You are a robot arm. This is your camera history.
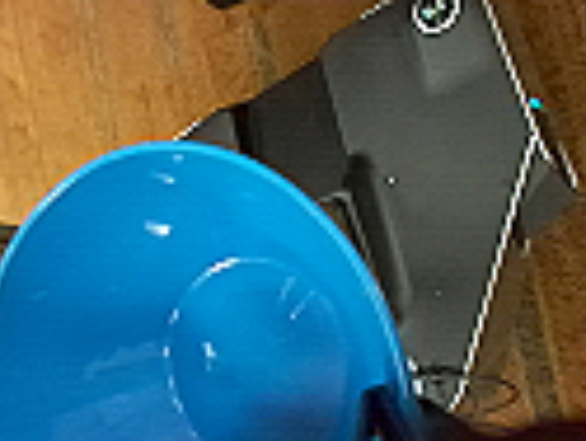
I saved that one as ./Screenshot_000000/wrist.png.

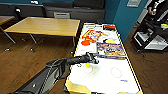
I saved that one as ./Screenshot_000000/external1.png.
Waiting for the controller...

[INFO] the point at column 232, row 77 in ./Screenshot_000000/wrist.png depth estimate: 1053 mm
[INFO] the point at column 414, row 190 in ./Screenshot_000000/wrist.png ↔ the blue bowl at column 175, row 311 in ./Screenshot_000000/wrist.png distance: 378 mm
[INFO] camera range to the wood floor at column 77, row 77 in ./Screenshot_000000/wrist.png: 1419 mm
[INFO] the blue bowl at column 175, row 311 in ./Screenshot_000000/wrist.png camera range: 205 mm
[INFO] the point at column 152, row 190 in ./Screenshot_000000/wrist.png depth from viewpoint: 164 mm
